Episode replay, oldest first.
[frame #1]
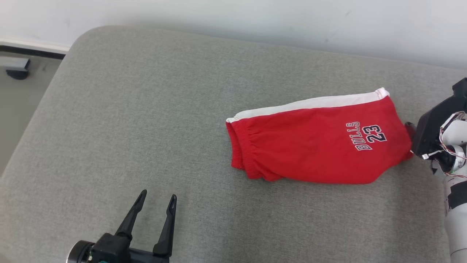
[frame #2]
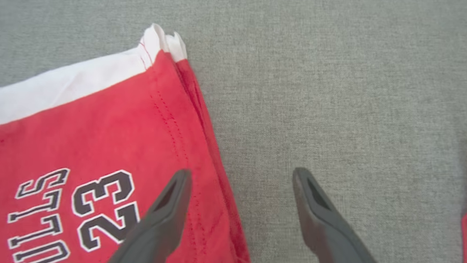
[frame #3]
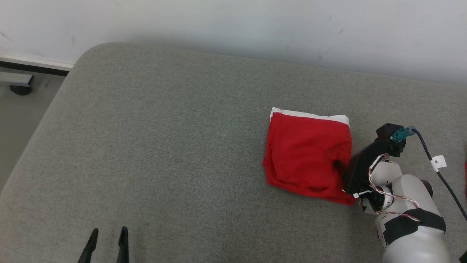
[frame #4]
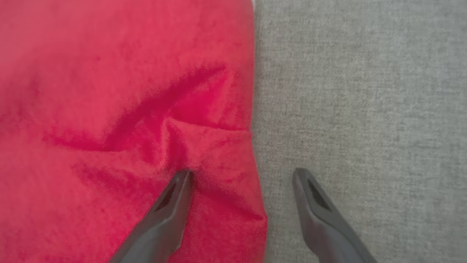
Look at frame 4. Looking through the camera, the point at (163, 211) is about 3.3 inches away.
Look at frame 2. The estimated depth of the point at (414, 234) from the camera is 4.4 inches.
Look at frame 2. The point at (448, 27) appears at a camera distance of 6.1 inches.
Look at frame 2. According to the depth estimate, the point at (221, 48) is 6.5 inches from the camera.
